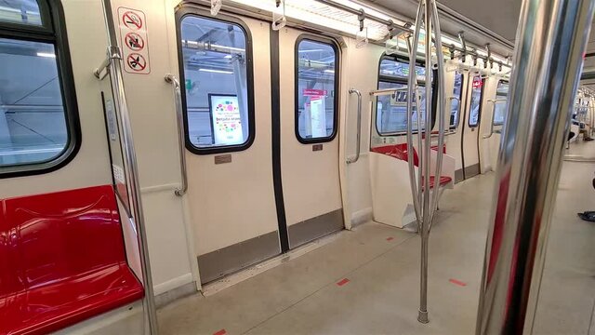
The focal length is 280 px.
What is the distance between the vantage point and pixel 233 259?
2592mm

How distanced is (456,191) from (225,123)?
4425mm

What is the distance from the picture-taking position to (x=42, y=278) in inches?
59.9

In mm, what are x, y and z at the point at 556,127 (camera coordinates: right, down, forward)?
(225, -34, 247)

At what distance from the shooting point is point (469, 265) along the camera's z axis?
2.57m

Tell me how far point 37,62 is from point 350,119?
2.71 m

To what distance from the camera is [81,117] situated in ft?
5.73

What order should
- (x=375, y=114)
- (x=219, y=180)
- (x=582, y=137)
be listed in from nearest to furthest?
1. (x=219, y=180)
2. (x=375, y=114)
3. (x=582, y=137)

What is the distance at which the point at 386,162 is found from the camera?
3.55m

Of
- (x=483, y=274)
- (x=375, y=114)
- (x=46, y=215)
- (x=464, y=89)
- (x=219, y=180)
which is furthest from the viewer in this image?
(x=464, y=89)

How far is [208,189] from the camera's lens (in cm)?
243

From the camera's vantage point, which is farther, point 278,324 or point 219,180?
point 219,180

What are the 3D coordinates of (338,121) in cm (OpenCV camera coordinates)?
(48, -54, 333)

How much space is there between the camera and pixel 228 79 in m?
2.54

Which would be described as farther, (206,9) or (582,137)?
(582,137)

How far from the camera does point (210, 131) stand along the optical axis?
8.09 ft

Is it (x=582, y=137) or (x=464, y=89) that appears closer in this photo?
(x=464, y=89)

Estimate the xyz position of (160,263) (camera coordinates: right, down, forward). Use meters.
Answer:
(-1.01, 0.71, 2.11)

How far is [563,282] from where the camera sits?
7.41ft

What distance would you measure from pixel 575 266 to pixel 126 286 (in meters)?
3.45

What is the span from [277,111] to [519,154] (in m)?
2.60

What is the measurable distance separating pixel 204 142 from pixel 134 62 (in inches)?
30.7

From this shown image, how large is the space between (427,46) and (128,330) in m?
2.20
